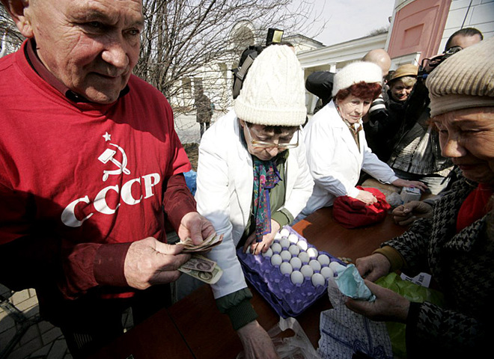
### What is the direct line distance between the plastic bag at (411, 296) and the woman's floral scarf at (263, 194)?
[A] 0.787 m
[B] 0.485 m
[B]

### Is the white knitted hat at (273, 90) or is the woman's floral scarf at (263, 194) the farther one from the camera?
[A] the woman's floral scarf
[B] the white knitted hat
[A]

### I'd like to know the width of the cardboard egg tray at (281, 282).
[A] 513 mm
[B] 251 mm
[B]

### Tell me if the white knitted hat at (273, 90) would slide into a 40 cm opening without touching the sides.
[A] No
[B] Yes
[B]

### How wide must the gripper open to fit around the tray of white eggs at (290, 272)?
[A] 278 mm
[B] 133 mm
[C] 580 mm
[A]

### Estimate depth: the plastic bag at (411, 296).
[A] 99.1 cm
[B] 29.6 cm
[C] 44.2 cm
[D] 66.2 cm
[D]

